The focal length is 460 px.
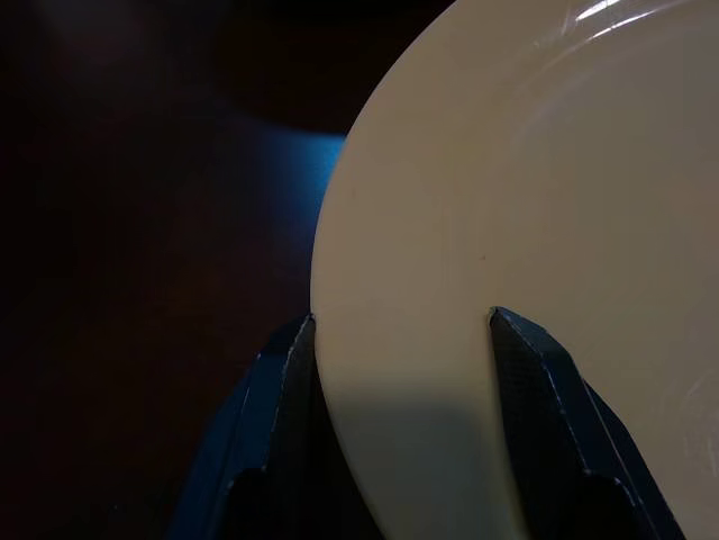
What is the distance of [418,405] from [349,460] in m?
0.018

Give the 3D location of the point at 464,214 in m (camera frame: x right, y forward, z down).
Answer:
(0.026, 0.118, -0.014)

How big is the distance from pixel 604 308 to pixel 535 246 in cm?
2.2

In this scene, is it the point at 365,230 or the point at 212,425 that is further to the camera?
the point at 365,230

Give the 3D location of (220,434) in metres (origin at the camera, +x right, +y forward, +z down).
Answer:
(-0.023, 0.073, 0.027)

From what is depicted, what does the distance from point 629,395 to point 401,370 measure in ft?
0.164

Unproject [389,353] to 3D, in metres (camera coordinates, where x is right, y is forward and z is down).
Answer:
(0.006, 0.100, 0.019)

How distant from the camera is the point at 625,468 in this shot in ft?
0.216

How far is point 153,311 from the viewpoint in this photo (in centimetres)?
13.0

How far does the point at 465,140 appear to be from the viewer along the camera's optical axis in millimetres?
124

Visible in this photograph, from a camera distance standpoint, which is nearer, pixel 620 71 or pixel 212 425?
pixel 212 425

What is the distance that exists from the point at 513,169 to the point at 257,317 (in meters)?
0.081

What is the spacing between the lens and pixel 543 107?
13.0 centimetres

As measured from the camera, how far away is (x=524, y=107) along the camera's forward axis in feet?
0.424

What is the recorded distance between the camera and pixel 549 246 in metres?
0.115

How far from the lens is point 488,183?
122 mm

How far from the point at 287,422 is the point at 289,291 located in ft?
0.183

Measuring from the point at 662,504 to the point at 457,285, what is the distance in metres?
0.058

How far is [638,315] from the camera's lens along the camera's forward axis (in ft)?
0.347

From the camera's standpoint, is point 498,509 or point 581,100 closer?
point 498,509

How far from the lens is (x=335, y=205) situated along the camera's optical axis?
109 millimetres
